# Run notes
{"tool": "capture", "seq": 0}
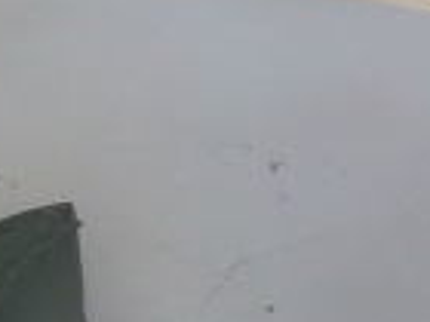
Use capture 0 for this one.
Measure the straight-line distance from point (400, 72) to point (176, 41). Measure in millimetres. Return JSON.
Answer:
{"result_mm": 142}
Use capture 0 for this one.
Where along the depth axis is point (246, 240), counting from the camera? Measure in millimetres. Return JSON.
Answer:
{"result_mm": 236}
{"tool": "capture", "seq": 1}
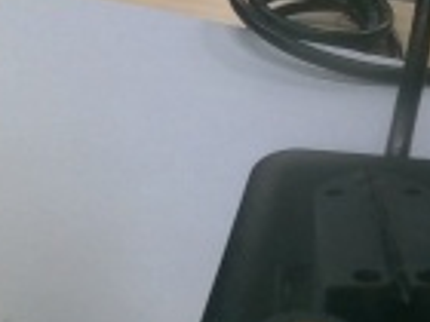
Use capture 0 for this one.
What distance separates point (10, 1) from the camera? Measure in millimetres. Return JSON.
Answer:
{"result_mm": 517}
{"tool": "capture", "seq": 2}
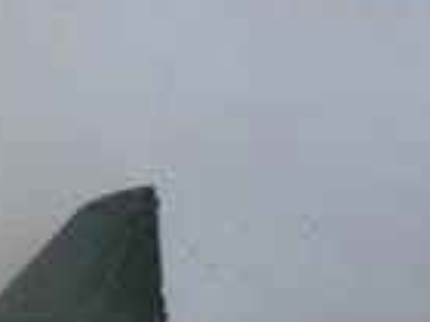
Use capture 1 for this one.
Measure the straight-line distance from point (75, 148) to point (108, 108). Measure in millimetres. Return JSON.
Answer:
{"result_mm": 27}
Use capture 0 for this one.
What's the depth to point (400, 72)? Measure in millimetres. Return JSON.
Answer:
{"result_mm": 356}
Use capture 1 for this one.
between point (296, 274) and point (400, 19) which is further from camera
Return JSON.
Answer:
{"result": "point (400, 19)"}
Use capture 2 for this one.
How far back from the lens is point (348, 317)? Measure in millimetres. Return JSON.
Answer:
{"result_mm": 187}
